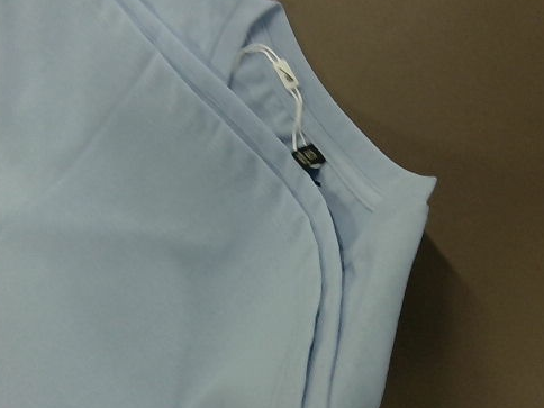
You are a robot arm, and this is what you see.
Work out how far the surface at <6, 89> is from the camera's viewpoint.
About 36.1 centimeters
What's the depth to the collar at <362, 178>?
About 28.0 centimeters
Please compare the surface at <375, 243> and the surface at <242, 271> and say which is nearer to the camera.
The surface at <375, 243>
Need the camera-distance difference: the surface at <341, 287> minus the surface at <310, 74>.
About -6.0 centimeters
